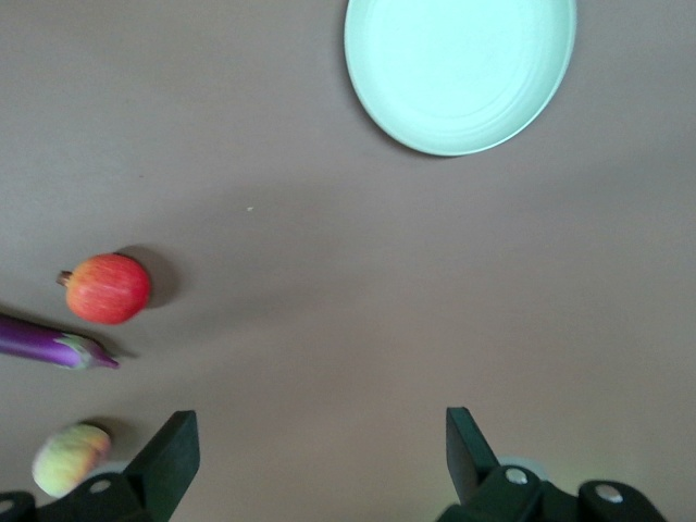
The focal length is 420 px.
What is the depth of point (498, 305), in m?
0.520
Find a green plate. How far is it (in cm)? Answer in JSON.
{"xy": [459, 67], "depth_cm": 43.4}
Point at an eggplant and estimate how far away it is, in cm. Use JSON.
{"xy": [44, 342], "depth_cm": 47.5}
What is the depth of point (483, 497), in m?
0.097
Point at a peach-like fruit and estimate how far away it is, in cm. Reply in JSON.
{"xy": [70, 460], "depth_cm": 48.9}
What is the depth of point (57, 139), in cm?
43.9
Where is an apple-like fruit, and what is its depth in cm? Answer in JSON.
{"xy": [106, 287], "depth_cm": 42.6}
